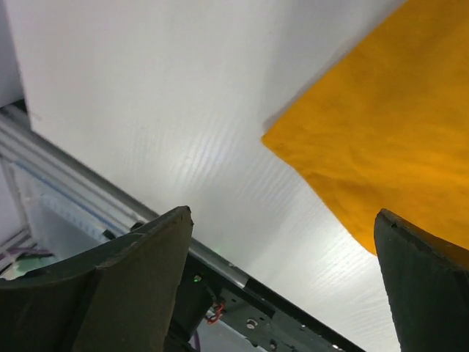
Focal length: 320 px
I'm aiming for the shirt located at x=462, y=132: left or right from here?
Right.
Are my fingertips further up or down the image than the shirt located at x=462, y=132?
Down.
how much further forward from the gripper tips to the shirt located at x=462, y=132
4.5 centimetres.
